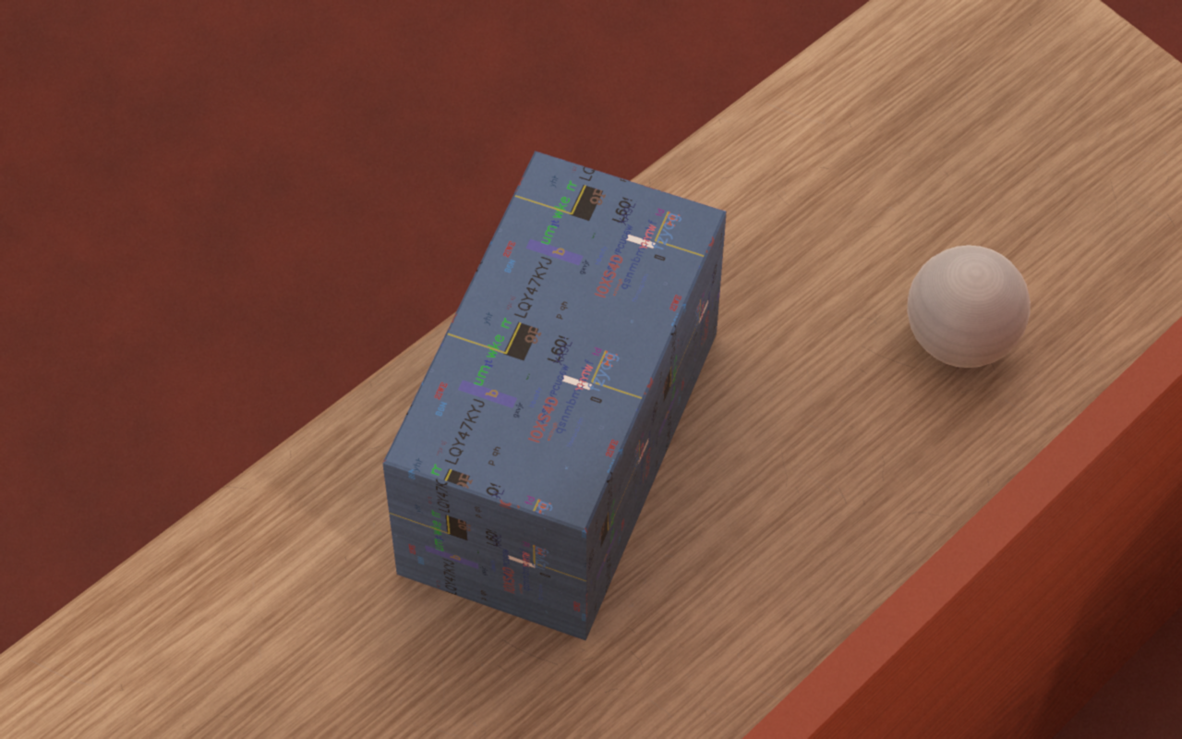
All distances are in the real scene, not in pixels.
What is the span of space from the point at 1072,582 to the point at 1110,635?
0.096 metres

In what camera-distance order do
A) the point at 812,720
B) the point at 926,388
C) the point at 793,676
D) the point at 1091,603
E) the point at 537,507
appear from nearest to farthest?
the point at 812,720 < the point at 1091,603 < the point at 537,507 < the point at 793,676 < the point at 926,388

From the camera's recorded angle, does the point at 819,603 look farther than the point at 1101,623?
Yes

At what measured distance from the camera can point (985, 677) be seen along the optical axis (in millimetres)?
684

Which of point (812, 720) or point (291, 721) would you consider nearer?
point (812, 720)

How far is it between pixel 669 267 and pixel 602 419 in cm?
5.8

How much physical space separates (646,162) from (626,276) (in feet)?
3.568

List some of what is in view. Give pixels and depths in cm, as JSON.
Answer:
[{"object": "ball", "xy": [969, 306], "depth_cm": 85.8}]

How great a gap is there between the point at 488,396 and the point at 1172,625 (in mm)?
227

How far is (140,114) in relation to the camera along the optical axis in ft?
6.303

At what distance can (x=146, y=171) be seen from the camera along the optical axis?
189.5 cm

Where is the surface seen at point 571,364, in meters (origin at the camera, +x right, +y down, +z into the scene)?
(-0.006, -0.002, 0.804)

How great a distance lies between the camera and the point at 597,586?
82.5 centimetres

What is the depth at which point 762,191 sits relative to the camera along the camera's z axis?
92.6 centimetres

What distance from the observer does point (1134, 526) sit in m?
0.704

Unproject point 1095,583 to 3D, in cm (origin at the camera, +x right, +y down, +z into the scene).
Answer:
(13.4, 5.7, 71.4)

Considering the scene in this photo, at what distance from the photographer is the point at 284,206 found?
1880 mm

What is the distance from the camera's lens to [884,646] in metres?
0.594
